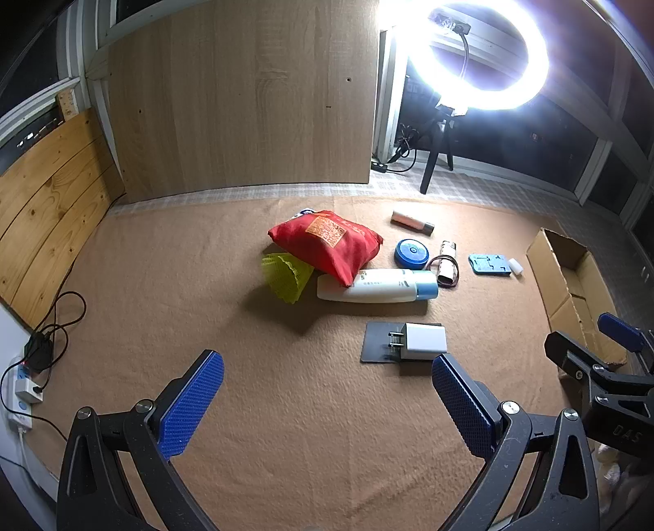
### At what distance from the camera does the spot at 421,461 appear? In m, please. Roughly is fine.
0.18m

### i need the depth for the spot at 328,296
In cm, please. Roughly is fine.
28cm

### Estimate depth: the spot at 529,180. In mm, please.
567mm

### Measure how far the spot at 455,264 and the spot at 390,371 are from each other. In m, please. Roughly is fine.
0.18m

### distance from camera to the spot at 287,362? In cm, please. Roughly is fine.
25cm

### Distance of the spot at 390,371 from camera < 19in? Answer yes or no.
yes

